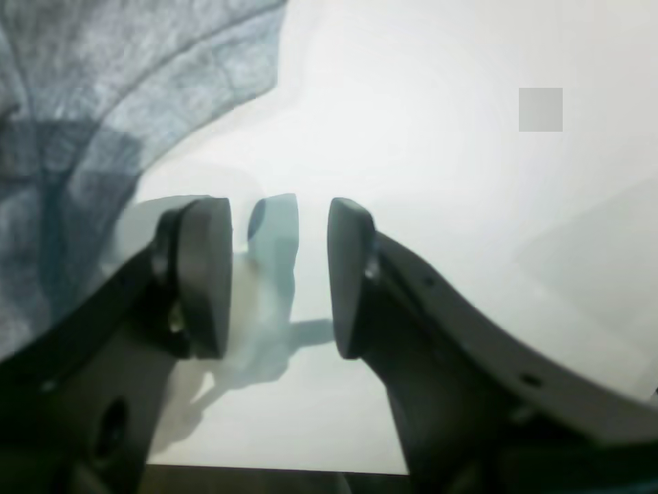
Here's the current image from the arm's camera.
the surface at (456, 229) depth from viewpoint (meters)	0.170
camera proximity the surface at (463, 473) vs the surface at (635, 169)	surface at (463, 473)
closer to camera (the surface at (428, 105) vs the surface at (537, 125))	surface at (428, 105)
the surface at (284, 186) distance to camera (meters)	0.128
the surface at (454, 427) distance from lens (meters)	0.064
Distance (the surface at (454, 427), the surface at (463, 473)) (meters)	0.007
